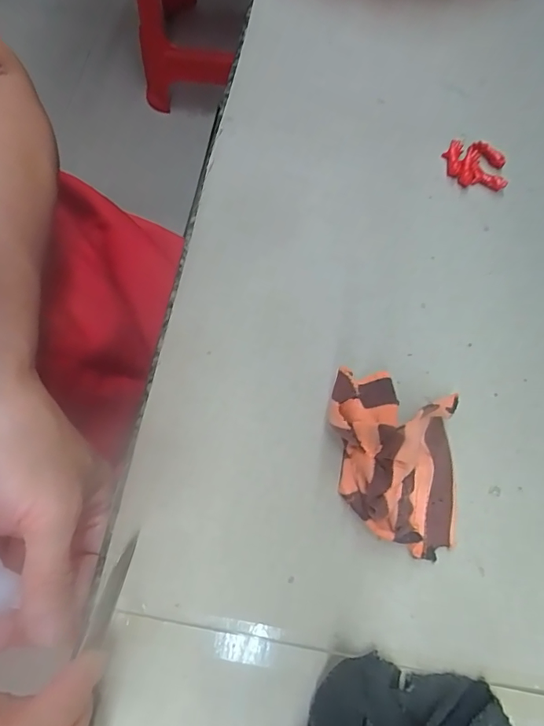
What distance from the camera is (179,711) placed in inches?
7.48

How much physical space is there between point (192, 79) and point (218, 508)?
3.592 ft

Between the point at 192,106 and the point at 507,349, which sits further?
the point at 192,106

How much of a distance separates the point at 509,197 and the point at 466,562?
0.205 meters

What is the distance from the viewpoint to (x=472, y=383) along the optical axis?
0.233 meters

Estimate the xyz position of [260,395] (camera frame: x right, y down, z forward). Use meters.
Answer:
(-0.006, 0.016, 0.232)

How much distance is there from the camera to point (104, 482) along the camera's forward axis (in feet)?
0.753

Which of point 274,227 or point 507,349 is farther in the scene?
point 274,227

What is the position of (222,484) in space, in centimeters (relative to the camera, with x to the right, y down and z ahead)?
(-2.4, 5.9, 22.0)

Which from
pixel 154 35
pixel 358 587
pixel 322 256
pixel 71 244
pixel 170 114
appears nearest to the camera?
pixel 358 587

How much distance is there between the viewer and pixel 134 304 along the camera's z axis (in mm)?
356

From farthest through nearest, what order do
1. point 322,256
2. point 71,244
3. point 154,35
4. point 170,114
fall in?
1. point 170,114
2. point 154,35
3. point 71,244
4. point 322,256

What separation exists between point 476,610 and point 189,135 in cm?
127.5

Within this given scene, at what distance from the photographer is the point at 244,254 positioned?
0.864 ft

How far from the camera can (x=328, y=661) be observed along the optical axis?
0.644ft

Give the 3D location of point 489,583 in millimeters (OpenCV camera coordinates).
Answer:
(98, 100, 206)

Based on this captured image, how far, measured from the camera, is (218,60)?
3.082 ft

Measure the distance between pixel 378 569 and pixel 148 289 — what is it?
26.0 centimetres

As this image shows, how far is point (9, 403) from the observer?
0.191 meters

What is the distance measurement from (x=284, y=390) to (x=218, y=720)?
0.144 metres

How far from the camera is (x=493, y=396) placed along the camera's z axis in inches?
9.18

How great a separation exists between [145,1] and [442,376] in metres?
1.172

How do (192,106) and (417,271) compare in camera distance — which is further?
(192,106)
